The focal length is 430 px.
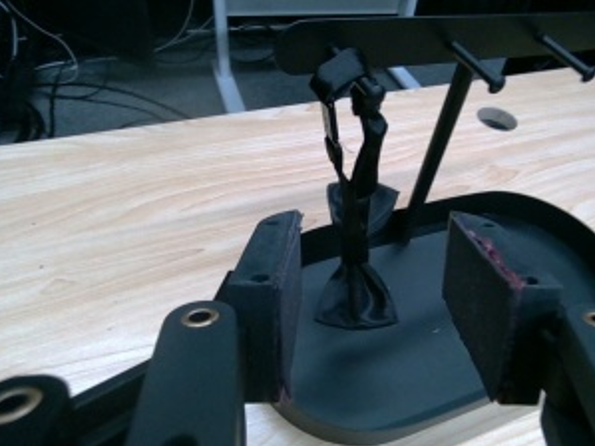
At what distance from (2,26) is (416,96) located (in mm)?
1515

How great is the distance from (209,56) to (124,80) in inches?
14.08

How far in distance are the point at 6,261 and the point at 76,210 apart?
6.2 cm

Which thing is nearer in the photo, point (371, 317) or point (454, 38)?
point (454, 38)

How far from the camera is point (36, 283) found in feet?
1.052

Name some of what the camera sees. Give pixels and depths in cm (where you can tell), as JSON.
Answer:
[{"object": "tray", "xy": [548, 231], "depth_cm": 37.2}, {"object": "strap", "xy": [355, 231]}]

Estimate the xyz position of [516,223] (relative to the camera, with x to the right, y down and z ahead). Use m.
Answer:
(0.200, 0.001, 0.379)

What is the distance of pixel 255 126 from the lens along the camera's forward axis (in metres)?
0.464

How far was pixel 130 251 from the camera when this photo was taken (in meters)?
0.344

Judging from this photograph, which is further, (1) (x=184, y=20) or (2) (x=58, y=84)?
(1) (x=184, y=20)

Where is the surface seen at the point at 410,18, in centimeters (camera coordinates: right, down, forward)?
(5.2, -9.3, 19.3)

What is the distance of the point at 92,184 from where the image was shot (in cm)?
39.2

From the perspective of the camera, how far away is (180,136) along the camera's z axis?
0.444 m

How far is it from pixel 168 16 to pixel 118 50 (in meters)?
0.347

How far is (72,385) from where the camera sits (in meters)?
0.274

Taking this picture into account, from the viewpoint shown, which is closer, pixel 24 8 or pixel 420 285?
pixel 420 285

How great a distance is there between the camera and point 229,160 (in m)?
0.424

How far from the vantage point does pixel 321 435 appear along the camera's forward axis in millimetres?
252
